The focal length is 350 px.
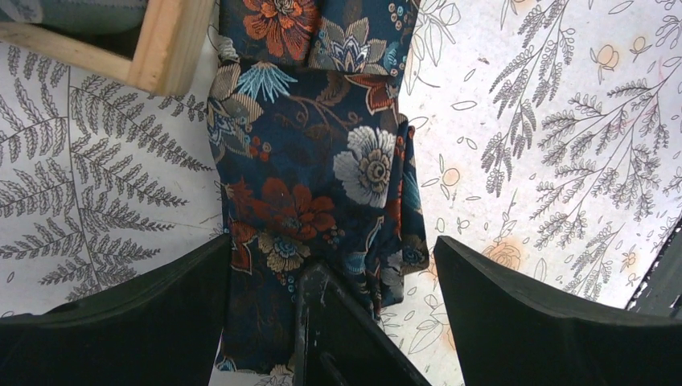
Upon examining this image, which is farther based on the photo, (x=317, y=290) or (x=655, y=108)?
(x=655, y=108)

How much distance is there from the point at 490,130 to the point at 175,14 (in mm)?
143

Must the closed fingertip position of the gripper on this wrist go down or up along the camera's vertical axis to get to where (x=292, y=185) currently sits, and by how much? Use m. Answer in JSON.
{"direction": "up", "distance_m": 0.022}

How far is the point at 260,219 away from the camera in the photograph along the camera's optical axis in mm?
118

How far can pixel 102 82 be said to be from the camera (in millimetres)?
127

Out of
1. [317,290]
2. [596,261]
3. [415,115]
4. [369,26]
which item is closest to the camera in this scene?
[369,26]

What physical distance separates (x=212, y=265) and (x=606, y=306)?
112 millimetres

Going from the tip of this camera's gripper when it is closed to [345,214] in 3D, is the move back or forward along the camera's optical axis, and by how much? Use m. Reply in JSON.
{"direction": "back", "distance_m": 0.036}

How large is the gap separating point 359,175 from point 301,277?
0.172 feet

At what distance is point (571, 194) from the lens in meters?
0.19

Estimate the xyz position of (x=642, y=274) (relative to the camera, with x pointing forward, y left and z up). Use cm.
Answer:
(22.6, -19.8, -5.1)

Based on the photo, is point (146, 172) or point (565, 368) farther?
point (146, 172)

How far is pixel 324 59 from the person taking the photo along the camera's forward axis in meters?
0.12

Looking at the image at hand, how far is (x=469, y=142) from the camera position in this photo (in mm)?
169

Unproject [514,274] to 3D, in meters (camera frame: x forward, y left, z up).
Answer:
(0.097, -0.049, -0.022)

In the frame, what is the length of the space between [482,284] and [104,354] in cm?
9.2

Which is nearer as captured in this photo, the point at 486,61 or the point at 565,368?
the point at 565,368

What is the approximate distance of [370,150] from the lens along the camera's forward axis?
10.5cm

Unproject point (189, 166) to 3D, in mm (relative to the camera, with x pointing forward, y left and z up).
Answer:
(143, 64, 12)

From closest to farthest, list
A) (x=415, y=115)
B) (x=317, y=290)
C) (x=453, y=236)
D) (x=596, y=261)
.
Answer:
(x=317, y=290)
(x=415, y=115)
(x=453, y=236)
(x=596, y=261)

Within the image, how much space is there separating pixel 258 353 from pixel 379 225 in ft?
0.24

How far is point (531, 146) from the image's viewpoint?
0.18 metres

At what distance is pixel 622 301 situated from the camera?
23.0cm

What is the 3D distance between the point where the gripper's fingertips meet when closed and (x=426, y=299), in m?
0.07

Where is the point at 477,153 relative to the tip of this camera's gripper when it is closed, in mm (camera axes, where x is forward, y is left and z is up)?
(23, -69, 40)

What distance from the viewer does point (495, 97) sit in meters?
0.17

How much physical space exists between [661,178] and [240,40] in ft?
0.81
